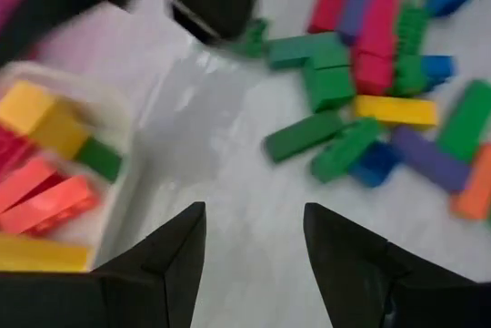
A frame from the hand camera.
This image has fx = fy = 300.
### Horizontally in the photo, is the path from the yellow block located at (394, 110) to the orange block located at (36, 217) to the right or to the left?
left

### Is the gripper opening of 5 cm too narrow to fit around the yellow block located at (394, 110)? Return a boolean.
false

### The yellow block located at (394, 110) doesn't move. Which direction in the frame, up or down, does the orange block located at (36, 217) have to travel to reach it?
up

